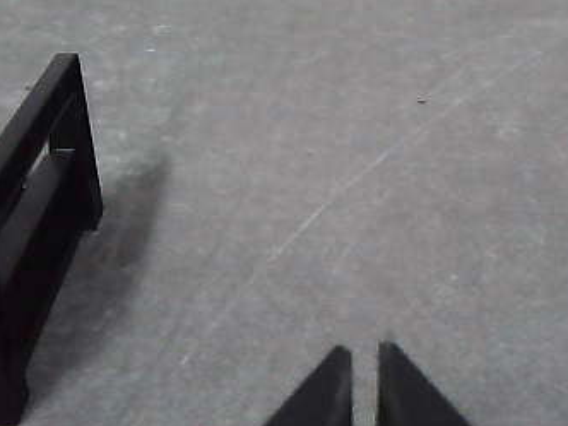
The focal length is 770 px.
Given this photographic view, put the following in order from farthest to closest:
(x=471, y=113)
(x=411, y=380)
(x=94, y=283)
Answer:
1. (x=471, y=113)
2. (x=94, y=283)
3. (x=411, y=380)

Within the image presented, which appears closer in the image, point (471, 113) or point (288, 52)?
point (471, 113)

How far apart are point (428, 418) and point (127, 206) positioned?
28.5cm

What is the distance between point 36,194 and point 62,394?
7.2 cm

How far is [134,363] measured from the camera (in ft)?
0.937

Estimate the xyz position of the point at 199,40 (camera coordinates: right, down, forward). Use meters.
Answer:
(-0.056, -0.115, 0.519)

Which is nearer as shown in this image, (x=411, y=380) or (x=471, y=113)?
(x=411, y=380)

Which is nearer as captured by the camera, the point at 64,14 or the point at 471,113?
the point at 471,113

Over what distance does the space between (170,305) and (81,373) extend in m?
0.043

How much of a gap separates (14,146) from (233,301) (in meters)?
0.102

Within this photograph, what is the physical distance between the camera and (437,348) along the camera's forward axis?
28.9 cm

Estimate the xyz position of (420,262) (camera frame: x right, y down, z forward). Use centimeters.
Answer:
(5.9, 2.2, 33.0)

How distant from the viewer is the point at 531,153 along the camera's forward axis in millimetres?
404

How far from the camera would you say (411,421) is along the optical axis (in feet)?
0.306

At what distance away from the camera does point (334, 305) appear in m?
0.308

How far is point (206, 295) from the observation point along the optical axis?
0.315 meters

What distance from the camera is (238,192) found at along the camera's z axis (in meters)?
0.373

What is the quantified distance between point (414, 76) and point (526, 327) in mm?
226

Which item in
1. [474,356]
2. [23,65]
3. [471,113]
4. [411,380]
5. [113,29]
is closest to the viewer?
[411,380]

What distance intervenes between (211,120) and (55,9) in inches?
7.74

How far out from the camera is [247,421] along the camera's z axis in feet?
0.863

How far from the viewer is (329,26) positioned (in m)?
0.544

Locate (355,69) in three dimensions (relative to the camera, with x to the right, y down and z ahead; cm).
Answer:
(4.5, -9.2, 48.6)
